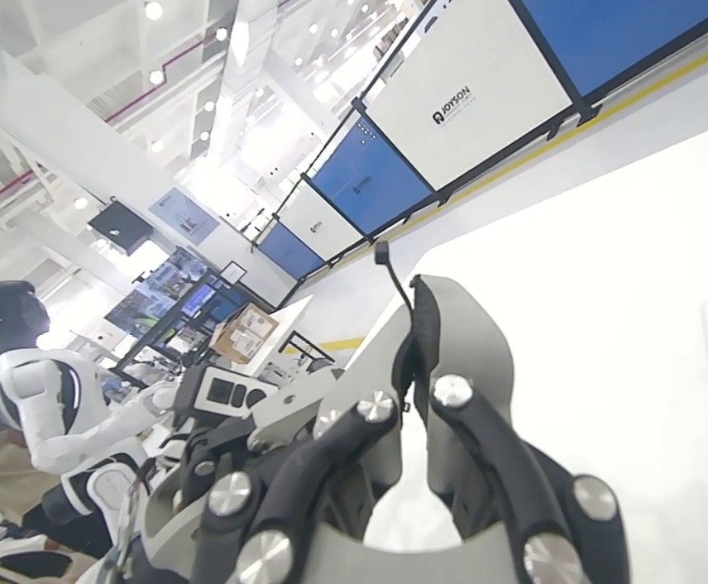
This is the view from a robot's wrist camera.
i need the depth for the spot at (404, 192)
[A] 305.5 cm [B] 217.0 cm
A
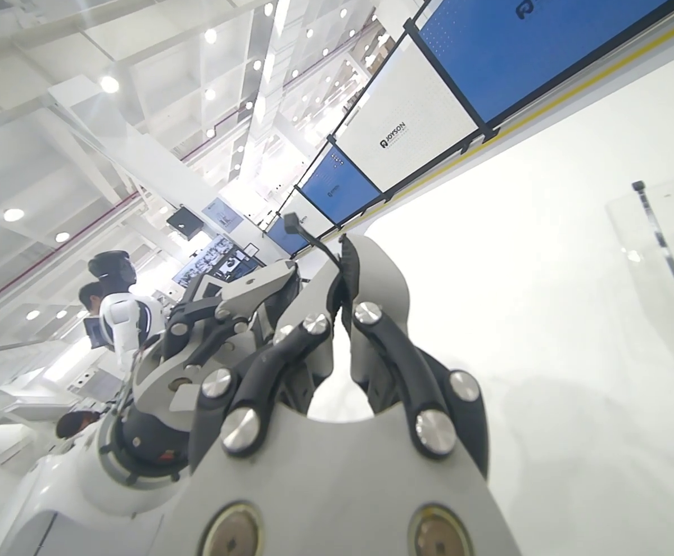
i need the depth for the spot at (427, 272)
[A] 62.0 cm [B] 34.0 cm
B
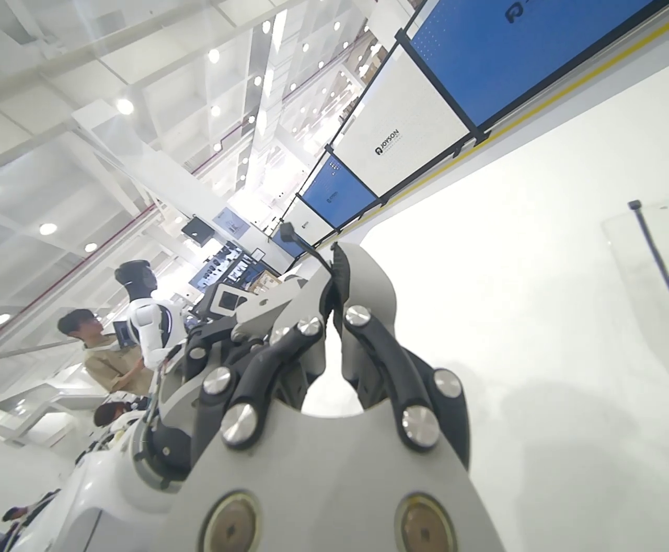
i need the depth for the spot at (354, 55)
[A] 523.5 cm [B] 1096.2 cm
A
